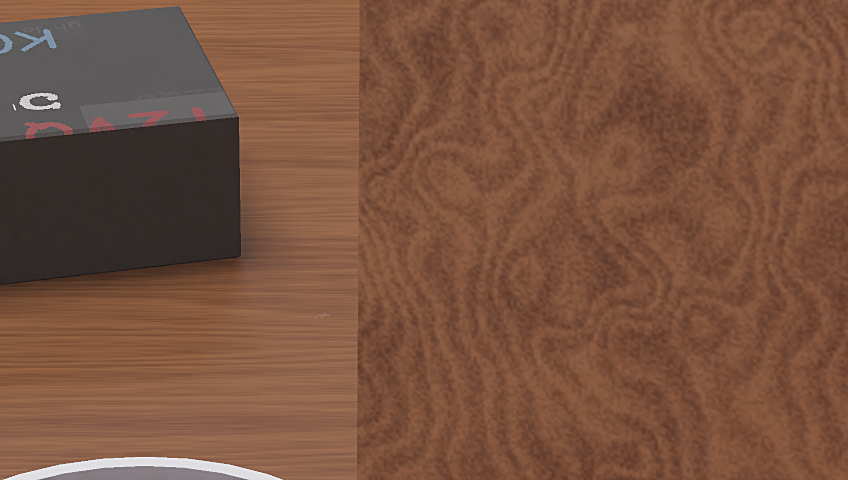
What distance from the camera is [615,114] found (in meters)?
0.326

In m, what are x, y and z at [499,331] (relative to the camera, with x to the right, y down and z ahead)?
(0.009, 0.011, 0.347)

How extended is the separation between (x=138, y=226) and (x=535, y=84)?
400 millimetres

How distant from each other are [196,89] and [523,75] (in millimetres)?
403

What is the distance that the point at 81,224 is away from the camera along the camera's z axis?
2.347ft

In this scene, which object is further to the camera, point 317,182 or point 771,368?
point 317,182

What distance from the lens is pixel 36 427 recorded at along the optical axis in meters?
0.657

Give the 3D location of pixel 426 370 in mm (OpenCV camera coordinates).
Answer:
(0, 16, 355)

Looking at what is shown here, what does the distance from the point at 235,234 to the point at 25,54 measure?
75 mm

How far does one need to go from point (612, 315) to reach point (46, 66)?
16.60 inches

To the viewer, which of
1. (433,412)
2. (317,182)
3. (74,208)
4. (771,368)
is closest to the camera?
(771,368)

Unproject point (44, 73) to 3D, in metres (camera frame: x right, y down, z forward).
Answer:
(-0.098, -0.043, 0.734)

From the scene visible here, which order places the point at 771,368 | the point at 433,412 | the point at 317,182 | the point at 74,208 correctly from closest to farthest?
the point at 771,368
the point at 433,412
the point at 74,208
the point at 317,182

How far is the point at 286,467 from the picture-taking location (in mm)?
643

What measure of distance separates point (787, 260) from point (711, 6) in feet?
0.100

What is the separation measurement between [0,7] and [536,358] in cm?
55.8

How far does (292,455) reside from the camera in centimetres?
64.8

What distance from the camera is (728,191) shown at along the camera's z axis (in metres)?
0.322

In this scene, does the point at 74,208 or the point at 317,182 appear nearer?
the point at 74,208

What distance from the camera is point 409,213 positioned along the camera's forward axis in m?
0.346

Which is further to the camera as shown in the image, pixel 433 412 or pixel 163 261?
pixel 163 261

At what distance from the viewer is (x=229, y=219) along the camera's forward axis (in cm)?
72.6

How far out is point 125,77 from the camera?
0.732 m
